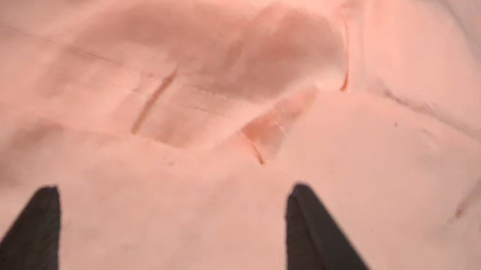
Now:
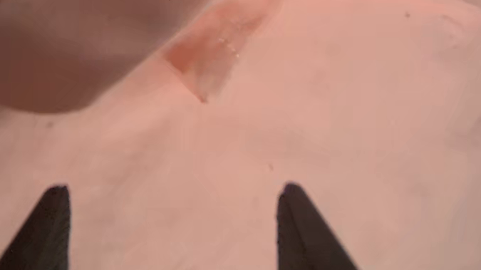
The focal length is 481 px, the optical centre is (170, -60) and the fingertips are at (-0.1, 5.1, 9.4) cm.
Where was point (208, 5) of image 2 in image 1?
[274, 99]
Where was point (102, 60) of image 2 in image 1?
[209, 125]
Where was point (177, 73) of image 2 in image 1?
[248, 141]
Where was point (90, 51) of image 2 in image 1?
[204, 119]
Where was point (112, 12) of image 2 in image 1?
[221, 96]
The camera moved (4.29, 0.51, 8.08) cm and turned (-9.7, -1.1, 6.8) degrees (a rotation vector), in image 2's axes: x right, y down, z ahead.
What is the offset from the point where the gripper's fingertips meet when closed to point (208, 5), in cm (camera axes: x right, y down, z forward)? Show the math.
In image 1: (274, 99)
Lens distortion: small
Corrected for the turn = (274, 99) rotated by (9.7, 1.1, -6.8) degrees = (292, 0)
Shift in x = 292 - 208 = 84 px
Pixels from centre = 292 - 170 = 122 px
Depth = (focal length * move right - pixels from centre * move ahead) / shift = (481 * 4.29 - 122 * 8.08) / 84 = (2063.49 - 985.76) / 84 = 1077.73 / 84 = 12.8 cm
Right of the camera = (x - centre x) * depth / focal length = (208 - 170) * 12.8 / 481 = 1.0 cm
Down from the camera = (y - centre y) * depth / focal length = (5 - (-60)) * 12.8 / 481 = 1.7 cm
From the fingertips = (right, down, depth) - fingertips = (1.0, 1.7, 12.8) - (-0.1, 5.1, 9.4) = (1.1, -3.4, 3.4) cm
Between the fingers? no
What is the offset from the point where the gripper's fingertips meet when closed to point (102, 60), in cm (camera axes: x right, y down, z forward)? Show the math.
In image 1: (209, 125)
Lens distortion: small
Corrected for the turn = (209, 125) rotated by (9.7, 1.1, -6.8) degrees = (232, 31)
Shift in x = 232 - 102 = 130 px
Pixels from centre = 232 - 170 = 62 px
Depth = (focal length * move right - pixels from centre * move ahead) / shift = (481 * 4.29 - 62 * 8.08) / 130 = (2063.49 - 500.96) / 130 = 1562.53 / 130 = 12.0 cm
Right of the camera: about -1.7 cm
Down from the camera: about 2.8 cm
From the fingertips = (right, down, depth) - fingertips = (-1.7, 2.8, 12.0) - (-0.1, 5.1, 9.4) = (-1.6, -2.3, 2.6) cm
Between the fingers? no
